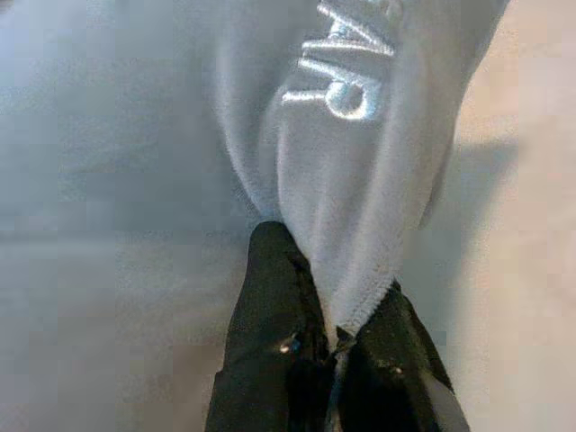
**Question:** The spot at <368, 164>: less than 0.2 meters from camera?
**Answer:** yes

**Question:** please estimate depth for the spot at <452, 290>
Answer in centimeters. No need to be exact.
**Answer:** around 25 centimeters

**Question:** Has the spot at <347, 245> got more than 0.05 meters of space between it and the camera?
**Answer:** yes

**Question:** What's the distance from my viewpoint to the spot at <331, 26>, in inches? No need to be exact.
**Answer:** around 4 inches

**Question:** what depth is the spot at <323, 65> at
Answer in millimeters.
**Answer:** around 90 millimeters

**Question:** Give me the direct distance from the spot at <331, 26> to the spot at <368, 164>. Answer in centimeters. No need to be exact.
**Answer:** around 4 centimeters

